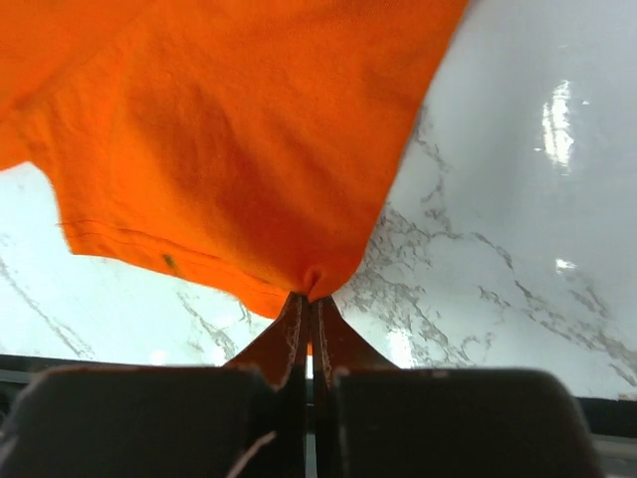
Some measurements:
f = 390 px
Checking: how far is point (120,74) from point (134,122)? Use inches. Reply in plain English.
My estimate is 0.8 inches.
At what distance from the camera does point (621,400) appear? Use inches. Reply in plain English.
5.4 inches from the camera.
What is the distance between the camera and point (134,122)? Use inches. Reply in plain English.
Close to 6.0 inches.
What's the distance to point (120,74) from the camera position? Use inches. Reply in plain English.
Point (120,74) sits about 5.9 inches away.
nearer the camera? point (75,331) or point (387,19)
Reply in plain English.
Point (387,19), by the look of it.
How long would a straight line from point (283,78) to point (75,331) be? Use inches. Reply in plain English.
Straight line: 9.4 inches.
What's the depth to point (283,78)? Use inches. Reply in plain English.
The camera is 5.0 inches from point (283,78).
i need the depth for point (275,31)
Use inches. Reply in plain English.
The depth is 4.8 inches.
